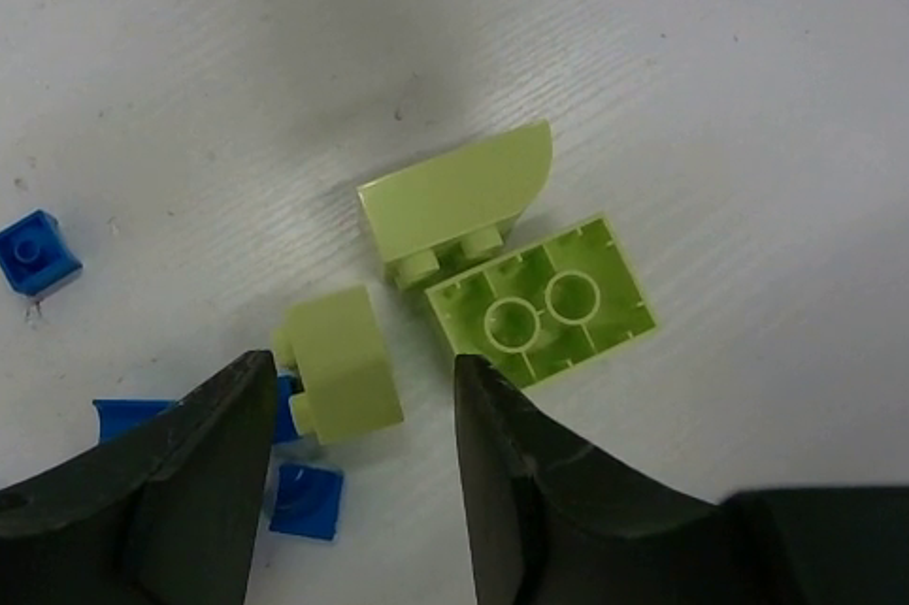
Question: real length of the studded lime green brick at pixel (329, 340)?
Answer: Roughly 1.2 inches.

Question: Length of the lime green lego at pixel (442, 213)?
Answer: Roughly 1.6 inches.

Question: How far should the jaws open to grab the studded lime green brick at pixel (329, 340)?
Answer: Roughly 0.8 inches.

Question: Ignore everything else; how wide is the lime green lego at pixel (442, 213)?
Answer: Roughly 1.0 inches.

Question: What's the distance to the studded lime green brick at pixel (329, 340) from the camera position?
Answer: Roughly 6.4 inches.

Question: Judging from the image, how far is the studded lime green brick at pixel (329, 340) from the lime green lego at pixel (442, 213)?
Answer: Roughly 1.5 inches.

